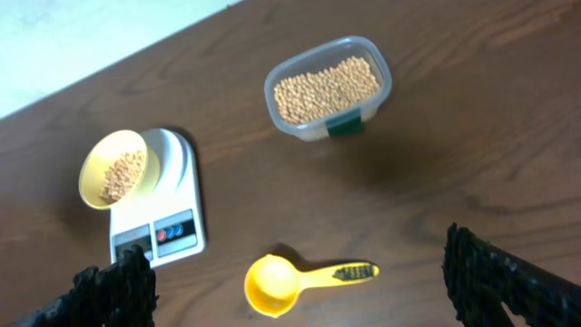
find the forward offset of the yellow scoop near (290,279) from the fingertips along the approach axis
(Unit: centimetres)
approximately 19.0 centimetres
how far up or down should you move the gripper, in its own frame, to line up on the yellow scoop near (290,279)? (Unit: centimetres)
down by 20.1 centimetres
